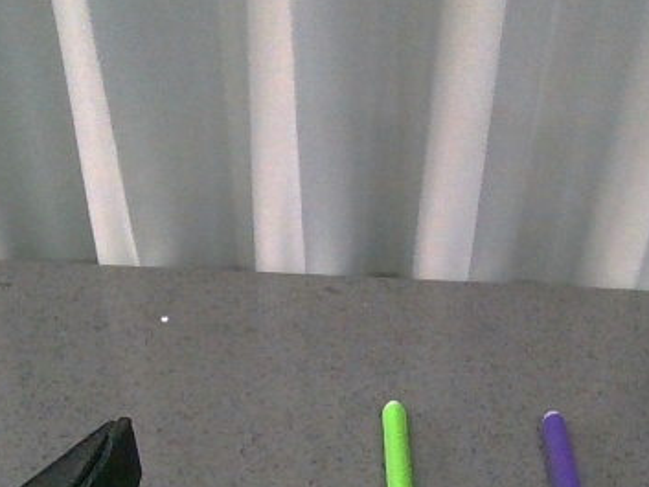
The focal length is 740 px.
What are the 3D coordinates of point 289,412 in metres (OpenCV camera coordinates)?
(-0.024, 0.117, 0.502)

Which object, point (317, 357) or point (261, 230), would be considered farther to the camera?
point (261, 230)

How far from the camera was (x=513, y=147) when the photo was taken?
24.00 inches

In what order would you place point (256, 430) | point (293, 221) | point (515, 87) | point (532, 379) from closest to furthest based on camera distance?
point (256, 430) < point (532, 379) < point (515, 87) < point (293, 221)

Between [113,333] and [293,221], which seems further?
[293,221]

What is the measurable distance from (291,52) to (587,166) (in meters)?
0.282

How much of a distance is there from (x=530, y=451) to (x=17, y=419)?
34.3cm

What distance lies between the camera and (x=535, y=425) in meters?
0.492

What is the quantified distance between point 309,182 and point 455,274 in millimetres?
159

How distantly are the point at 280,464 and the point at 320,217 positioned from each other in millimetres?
248

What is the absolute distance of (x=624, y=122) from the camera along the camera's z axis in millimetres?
610

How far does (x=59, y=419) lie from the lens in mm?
495

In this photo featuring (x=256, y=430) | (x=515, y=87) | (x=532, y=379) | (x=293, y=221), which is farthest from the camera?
(x=293, y=221)

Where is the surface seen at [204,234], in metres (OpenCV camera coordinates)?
(-0.113, -0.008, 0.707)

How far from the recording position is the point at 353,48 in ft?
1.940

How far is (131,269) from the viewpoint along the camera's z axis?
0.687 metres

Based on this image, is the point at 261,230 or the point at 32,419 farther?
the point at 261,230

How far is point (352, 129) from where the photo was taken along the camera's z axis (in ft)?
2.043

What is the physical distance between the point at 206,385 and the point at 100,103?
244mm

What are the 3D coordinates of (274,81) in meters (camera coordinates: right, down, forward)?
(-0.038, -0.125, 0.585)

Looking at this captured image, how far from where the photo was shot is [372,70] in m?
0.610

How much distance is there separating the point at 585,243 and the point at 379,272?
0.645 ft

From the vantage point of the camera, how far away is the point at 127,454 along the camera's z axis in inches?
3.85
